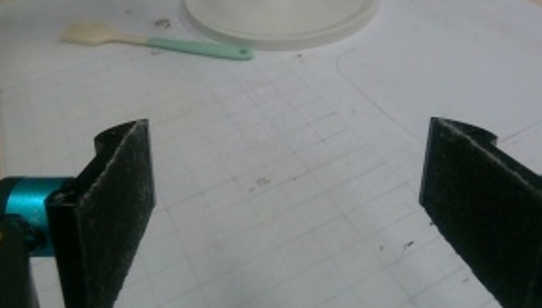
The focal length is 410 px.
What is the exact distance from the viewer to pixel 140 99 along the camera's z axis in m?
0.336

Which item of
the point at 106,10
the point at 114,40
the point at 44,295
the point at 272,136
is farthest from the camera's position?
the point at 106,10

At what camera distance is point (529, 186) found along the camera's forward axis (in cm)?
7.2

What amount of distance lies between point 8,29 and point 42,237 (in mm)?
468

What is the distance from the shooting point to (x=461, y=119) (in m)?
0.306

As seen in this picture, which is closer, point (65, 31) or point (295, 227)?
point (295, 227)

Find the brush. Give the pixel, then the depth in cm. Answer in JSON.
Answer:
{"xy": [157, 42], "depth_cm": 38.9}

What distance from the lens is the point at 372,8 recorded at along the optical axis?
40.1cm

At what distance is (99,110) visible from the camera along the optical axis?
0.328m

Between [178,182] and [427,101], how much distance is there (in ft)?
0.649

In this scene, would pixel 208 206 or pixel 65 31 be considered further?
pixel 65 31

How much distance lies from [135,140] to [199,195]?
0.180 metres

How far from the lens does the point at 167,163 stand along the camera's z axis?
287 mm

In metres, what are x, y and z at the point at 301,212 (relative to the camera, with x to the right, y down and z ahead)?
(0.018, 0.036, 0.256)

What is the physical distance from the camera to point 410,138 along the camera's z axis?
11.63 inches

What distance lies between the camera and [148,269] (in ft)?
0.767

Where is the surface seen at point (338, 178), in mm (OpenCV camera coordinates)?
(44, 16, 273)

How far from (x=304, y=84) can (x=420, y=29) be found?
13.7cm
